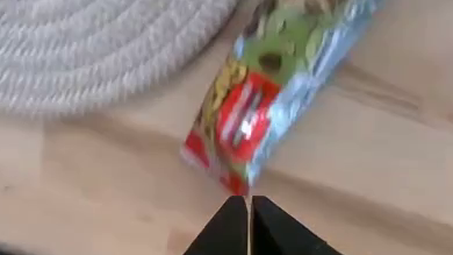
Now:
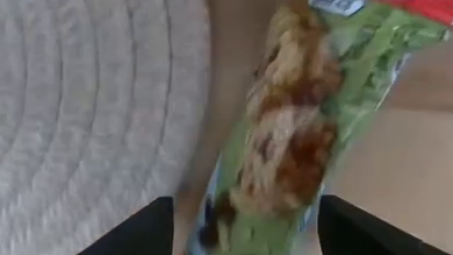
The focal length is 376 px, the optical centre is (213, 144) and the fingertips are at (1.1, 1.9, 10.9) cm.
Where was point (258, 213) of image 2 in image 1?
[293, 6]
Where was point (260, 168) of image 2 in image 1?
out of view
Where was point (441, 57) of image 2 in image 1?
out of view
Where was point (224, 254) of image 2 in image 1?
[258, 42]
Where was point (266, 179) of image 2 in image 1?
out of view
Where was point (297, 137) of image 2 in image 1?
out of view
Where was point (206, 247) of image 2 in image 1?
[246, 36]
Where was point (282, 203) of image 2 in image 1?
[313, 0]
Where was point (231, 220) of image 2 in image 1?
[271, 10]
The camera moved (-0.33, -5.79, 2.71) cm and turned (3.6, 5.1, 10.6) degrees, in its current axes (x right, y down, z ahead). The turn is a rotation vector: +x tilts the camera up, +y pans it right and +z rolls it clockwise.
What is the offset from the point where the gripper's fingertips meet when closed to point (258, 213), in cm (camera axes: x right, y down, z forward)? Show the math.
Same point in image 1: (293, 6)
Lens distortion: small
With the camera's turn undone = (293, 6) rotated by (-3.6, -5.1, -10.6) degrees = (234, 25)
Disparity in y = 25 - 213 = -188 px
Pixels from centre = 25 - 144 = -119 px
Depth = (focal length * move down - pixels from centre * move ahead) / disparity = (376 * (-5.79) - (-119) * 2.71) / (-188) = (-2177.04 - (-322.49)) / (-188) = -1854.55 / (-188) = 9.9 cm
Right of the camera = (x - centre x) * depth / focal length = (258 - 213) * 9.9 / 376 = 1.2 cm
Down from the camera = (y - centre y) * depth / focal length = (213 - 144) * 9.9 / 376 = 1.8 cm
From the fingertips = (right, down, depth) - fingertips = (1.2, 1.8, 9.9) - (1.1, 1.9, 10.9) = (0.1, -0.1, -1.0) cm
Between the fingers? yes
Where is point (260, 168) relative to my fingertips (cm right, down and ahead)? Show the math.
Same point in image 1: out of view, so can't triangulate
Depth: about 9.6 cm
Right of the camera = (x - centre x) * depth / focal length = (260 - 213) * 9.6 / 376 = 1.2 cm
Down from the camera = (y - centre y) * depth / focal length = (168 - 144) * 9.6 / 376 = 0.6 cm
From the fingertips = (right, down, depth) - fingertips = (1.2, 0.6, 9.6) - (1.1, 1.9, 10.9) = (0.1, -1.3, -1.3) cm
Between the fingers? maybe
